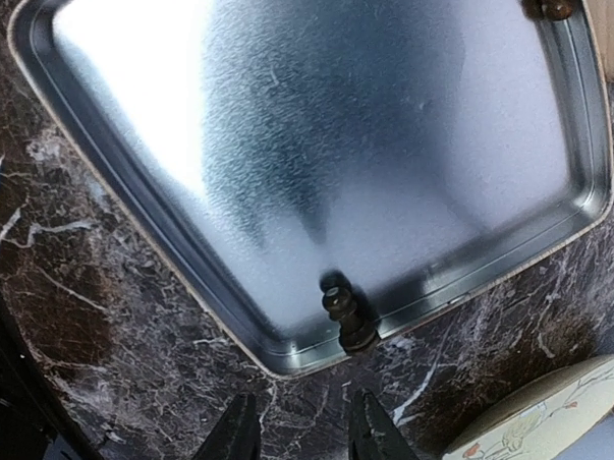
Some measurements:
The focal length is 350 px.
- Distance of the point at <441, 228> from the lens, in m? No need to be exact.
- approximately 0.13 m
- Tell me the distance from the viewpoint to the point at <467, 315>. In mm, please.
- approximately 152 mm
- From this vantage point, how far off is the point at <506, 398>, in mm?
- approximately 194 mm
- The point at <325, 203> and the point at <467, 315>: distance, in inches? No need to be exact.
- approximately 4 in
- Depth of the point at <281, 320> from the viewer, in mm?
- approximately 140 mm
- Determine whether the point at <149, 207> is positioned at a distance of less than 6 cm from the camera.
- nope
